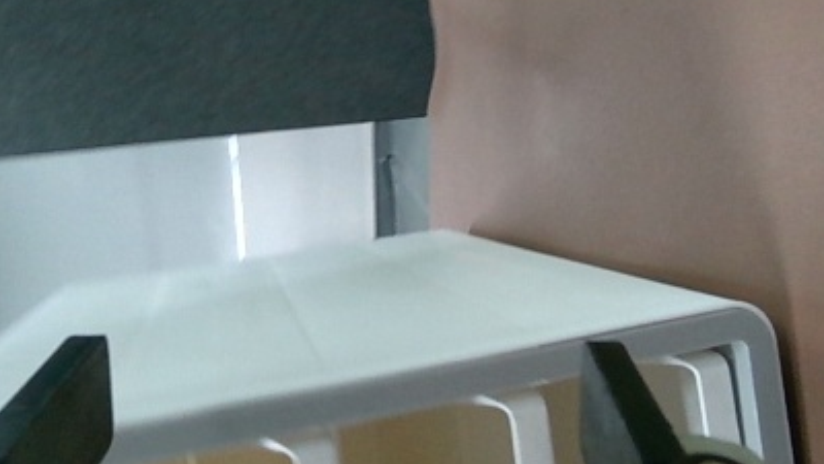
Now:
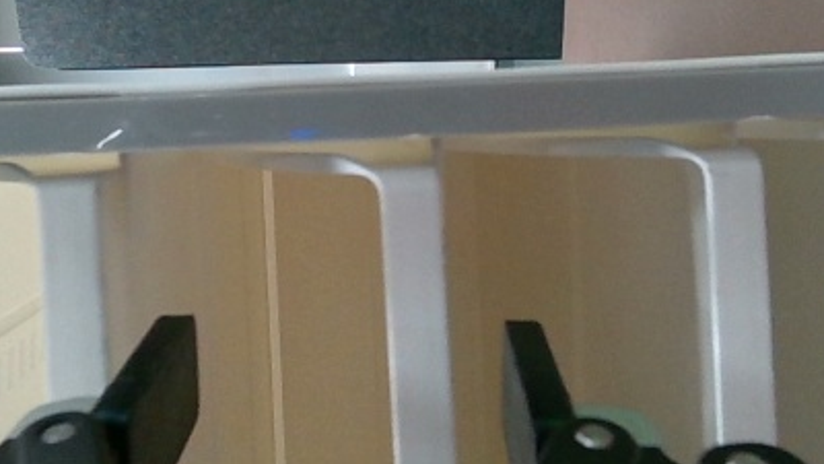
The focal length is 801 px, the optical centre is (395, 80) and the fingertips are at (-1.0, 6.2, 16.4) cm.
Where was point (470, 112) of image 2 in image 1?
[351, 401]
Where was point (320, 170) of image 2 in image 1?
[244, 447]
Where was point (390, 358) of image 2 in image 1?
out of view
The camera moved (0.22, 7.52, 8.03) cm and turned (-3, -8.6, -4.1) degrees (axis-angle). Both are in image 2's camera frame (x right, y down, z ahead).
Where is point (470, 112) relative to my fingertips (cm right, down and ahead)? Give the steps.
Same point in image 1: (351, 401)
Lens distortion: small
With the camera's turn undone = (351, 401) rotated by (3, 8.6, 4.1) degrees = (450, 354)
Shift in y = 354 - 112 = 242 px
Pixels from centre = 354 - 80 = 274 px
Depth = (focal length * move down - pixels from centre * move ahead) / shift = (801 * 7.52 - 274 * 8.03) / 242 = (6023.52 - 2200.22) / 242 = 3823.3 / 242 = 15.8 cm
Right of the camera = (x - centre x) * depth / focal length = (470 - 395) * 15.8 / 801 = 1.5 cm
Down from the camera = (y - centre y) * depth / focal length = (112 - 80) * 15.8 / 801 = 0.6 cm
From the fingertips = (right, down, depth) - fingertips = (1.5, 0.6, 15.8) - (-1.0, 6.2, 16.4) = (2.5, -5.6, -0.6) cm
Between the fingers? no
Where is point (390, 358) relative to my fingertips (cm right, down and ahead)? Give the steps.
Same point in image 1: out of view, so can't triangulate
Depth by eye ~ 15.5 cm
Right of the camera = (x - centre x) * depth / focal length = (390 - 395) * 15.5 / 801 = -0.1 cm
Down from the camera = (y - centre y) * depth / focal length = (358 - 80) * 15.5 / 801 = 5.4 cm
From the fingertips = (right, down, depth) - fingertips = (-0.1, 5.4, 15.5) - (-1.0, 6.2, 16.4) = (0.9, -0.8, -0.9) cm
Between the fingers? yes
